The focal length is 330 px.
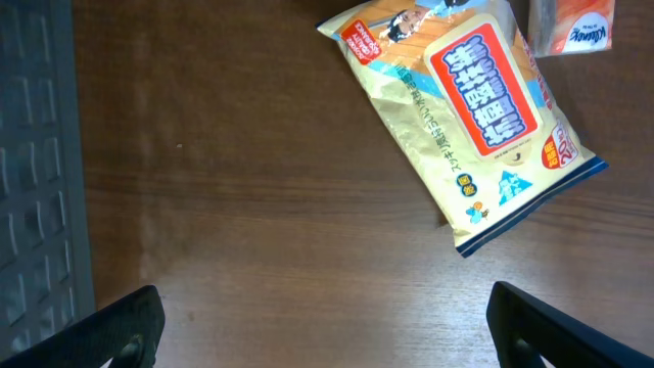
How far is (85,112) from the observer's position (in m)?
0.258

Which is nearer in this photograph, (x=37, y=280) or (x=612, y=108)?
(x=37, y=280)

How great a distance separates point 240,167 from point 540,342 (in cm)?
23.9

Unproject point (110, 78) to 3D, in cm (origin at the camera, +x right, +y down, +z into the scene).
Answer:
(-16.8, -8.2, 25.3)

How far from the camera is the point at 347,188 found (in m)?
0.284

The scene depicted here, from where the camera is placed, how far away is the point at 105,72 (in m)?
0.252

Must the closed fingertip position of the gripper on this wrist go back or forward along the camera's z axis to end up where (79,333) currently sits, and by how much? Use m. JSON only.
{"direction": "back", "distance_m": 0.029}

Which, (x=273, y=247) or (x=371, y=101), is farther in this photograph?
(x=273, y=247)

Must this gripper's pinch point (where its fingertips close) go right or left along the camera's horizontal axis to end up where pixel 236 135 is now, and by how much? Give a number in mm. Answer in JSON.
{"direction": "left", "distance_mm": 73}

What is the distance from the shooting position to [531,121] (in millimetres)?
238

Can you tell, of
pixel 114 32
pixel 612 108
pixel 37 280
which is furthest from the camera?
pixel 612 108

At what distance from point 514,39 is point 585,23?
6.1 cm

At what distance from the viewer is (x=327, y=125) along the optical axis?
0.271 m

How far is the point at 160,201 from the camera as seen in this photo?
278mm

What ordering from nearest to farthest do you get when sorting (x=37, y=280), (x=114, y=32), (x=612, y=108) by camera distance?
(x=37, y=280) < (x=114, y=32) < (x=612, y=108)

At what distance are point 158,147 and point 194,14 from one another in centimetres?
10.6

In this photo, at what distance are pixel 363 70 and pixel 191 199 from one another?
174 millimetres

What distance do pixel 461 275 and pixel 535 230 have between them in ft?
0.261

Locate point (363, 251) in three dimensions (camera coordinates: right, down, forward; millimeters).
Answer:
(31, 60, 299)

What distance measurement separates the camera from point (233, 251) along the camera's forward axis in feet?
0.958

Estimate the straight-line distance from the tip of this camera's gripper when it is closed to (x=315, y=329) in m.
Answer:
0.243

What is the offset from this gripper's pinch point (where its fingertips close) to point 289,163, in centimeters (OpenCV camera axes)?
(-3.1, -5.2, 18.1)

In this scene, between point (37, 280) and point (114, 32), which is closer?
point (37, 280)

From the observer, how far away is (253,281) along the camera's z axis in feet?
0.983

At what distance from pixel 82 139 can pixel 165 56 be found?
95 millimetres

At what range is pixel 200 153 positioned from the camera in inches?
10.65

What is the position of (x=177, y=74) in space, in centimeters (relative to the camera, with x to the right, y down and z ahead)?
(-11.7, -8.6, 25.5)
